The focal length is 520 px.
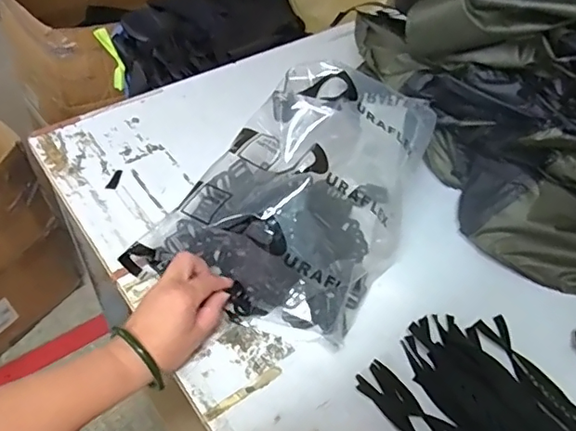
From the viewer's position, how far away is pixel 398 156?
63.8 cm

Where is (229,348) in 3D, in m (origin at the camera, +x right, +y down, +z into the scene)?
(-0.060, 0.136, 0.529)

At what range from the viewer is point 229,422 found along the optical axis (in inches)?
19.04

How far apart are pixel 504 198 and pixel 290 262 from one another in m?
0.274

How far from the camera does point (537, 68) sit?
61.0 cm

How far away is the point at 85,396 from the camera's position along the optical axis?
1.359 feet

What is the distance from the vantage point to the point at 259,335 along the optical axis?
0.540 metres

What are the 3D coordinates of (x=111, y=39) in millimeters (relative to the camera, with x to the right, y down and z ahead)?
(-360, -358, 1050)

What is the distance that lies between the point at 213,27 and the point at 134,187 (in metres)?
0.490

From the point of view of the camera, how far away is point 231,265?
585 mm

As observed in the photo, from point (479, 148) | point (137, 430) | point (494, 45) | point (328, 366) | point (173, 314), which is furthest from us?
point (137, 430)

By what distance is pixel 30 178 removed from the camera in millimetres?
1020

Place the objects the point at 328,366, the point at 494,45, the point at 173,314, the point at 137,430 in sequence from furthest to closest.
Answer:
the point at 137,430 > the point at 494,45 > the point at 328,366 > the point at 173,314

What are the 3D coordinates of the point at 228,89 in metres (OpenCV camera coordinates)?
(-0.088, -0.186, 0.762)

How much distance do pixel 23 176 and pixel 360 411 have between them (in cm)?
81.1

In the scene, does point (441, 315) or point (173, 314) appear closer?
point (173, 314)

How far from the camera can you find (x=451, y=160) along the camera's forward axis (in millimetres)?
685

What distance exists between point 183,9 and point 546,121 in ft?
2.722

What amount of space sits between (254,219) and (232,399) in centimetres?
17.5

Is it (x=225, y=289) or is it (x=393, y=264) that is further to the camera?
(x=393, y=264)

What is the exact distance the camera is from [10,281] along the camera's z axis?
3.587 ft

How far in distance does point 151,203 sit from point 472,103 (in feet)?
1.369

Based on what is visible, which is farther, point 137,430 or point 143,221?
point 137,430
